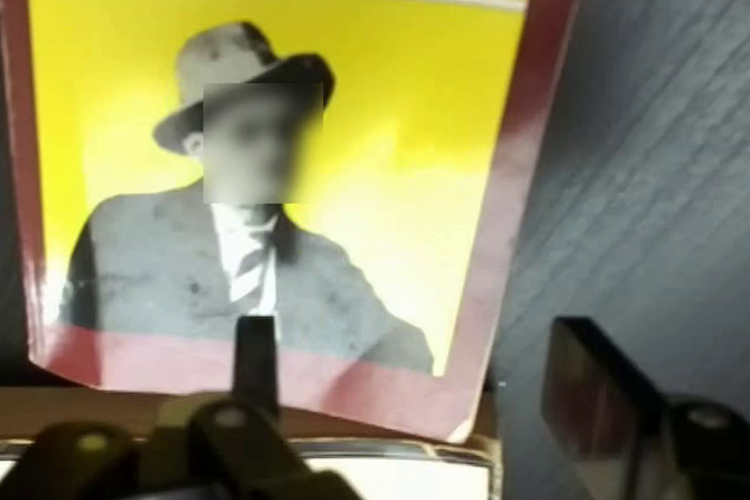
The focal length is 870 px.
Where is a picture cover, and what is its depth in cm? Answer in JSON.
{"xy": [289, 8], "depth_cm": 15.5}
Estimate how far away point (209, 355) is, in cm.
19.4
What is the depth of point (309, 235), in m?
0.177
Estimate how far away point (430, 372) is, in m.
0.190
